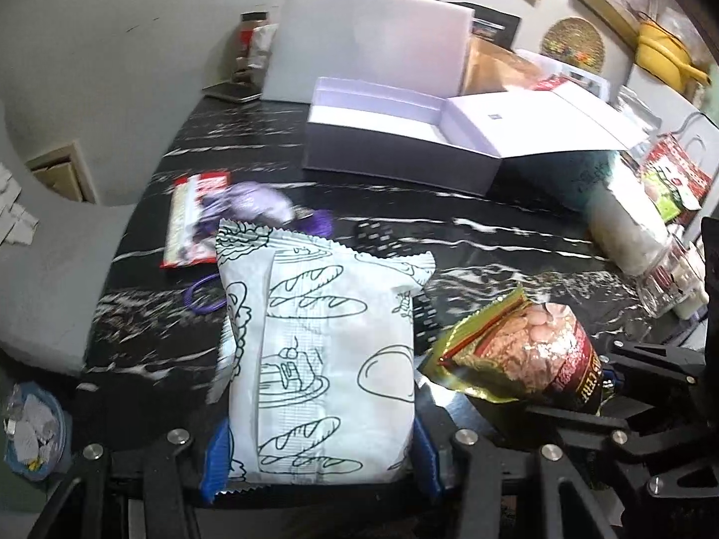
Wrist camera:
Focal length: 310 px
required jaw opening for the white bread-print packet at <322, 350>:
58 mm
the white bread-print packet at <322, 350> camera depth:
91 mm
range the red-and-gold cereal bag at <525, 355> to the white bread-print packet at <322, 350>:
82 mm
